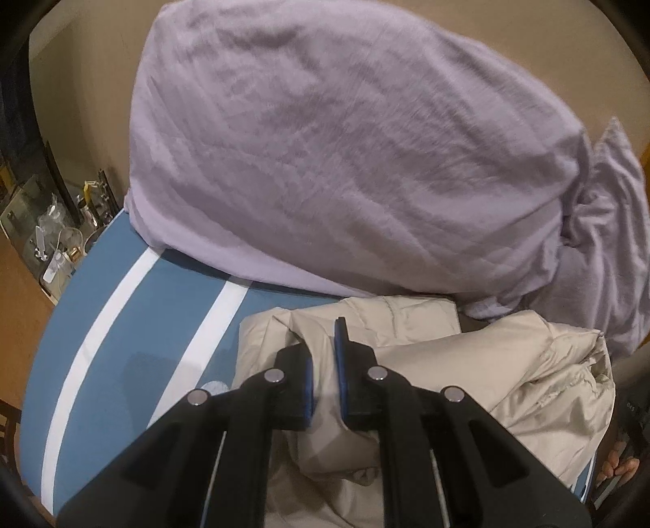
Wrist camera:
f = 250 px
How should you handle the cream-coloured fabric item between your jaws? Pinch a fold of it firmly and lift slowly, since it is soft and may unfold or drag as it moves.
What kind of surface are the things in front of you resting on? They are resting on a blue surface with white stripes.
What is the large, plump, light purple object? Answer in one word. Pillow
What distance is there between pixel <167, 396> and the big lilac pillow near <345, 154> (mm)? 280
